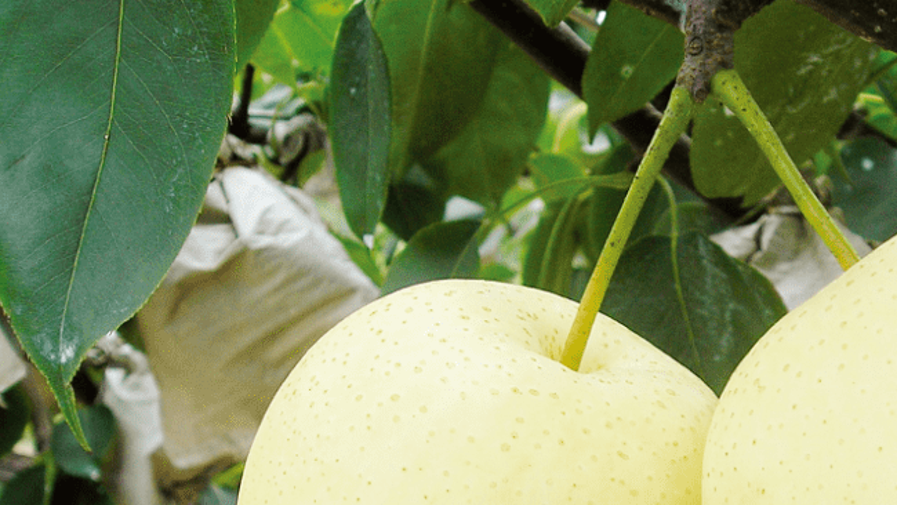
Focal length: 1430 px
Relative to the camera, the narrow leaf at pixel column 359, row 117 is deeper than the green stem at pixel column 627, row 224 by 9.0 centimeters.
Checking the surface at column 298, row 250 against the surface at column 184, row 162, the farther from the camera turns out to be the surface at column 298, row 250.
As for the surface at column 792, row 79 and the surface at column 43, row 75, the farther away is the surface at column 792, row 79.
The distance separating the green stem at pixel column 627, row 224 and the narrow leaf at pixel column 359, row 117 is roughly 11.0 centimeters.
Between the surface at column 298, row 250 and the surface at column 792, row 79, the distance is 15.1 centimeters.
